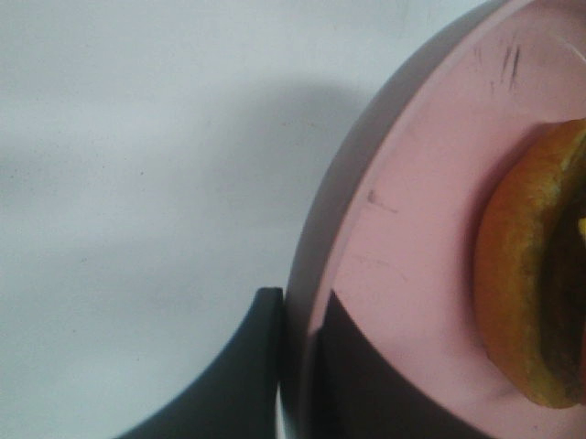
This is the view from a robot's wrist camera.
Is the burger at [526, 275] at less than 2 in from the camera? no
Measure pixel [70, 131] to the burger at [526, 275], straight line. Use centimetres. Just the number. 19.3
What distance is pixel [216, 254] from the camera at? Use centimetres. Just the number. 28.0
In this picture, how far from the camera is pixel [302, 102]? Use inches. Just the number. 11.2
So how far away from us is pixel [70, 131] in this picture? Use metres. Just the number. 0.210
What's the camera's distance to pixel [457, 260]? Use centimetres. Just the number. 15.4
